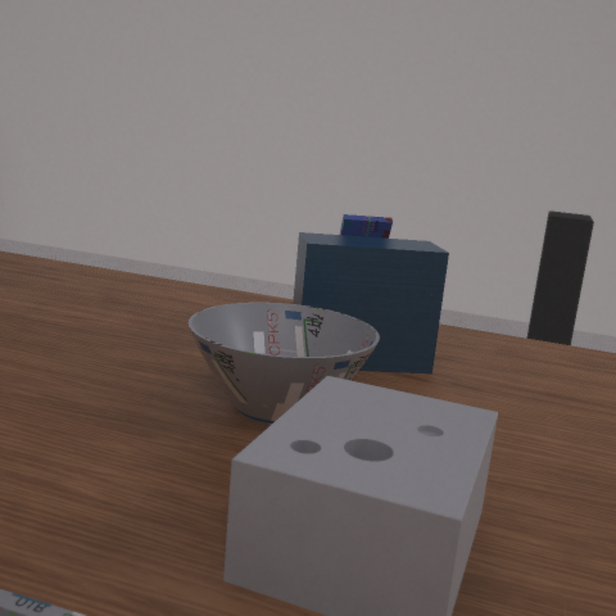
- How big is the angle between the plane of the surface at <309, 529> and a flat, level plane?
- 90 deg
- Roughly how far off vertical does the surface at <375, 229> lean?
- 27 deg
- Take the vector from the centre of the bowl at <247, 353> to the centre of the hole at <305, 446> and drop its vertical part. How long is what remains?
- 189 millimeters
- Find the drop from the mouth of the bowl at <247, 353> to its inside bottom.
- 59 millimeters
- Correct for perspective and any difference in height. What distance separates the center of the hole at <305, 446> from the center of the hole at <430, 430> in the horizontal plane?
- 69 millimeters
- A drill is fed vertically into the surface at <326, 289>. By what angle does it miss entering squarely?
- 90 deg
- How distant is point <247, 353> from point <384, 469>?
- 158 millimeters
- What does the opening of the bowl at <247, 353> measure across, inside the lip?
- 131 millimeters
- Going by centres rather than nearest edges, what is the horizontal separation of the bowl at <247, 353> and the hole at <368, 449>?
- 191 millimeters
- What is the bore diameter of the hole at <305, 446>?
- 14 millimeters
